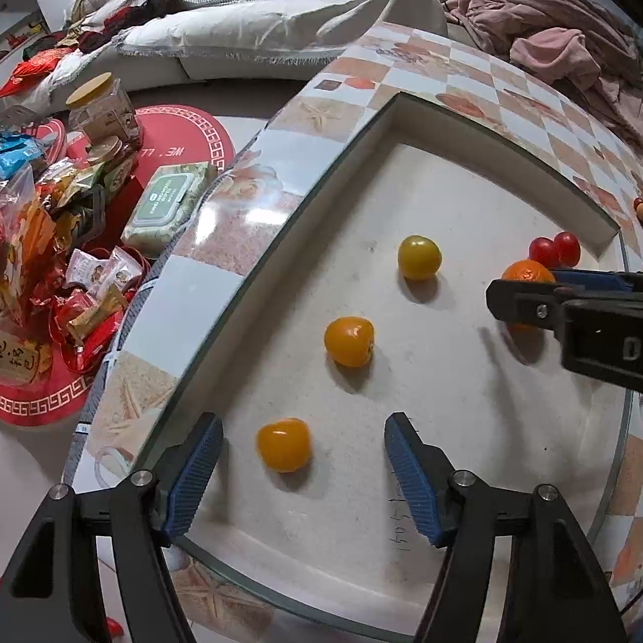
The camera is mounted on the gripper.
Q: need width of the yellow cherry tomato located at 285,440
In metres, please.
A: 0.021 m
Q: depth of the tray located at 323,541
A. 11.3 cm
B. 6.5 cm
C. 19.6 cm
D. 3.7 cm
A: A
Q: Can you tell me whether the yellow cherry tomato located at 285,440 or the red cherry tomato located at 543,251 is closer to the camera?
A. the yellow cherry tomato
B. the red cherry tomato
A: A
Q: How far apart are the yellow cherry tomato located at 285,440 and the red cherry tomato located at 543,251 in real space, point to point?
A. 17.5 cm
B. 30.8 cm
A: A
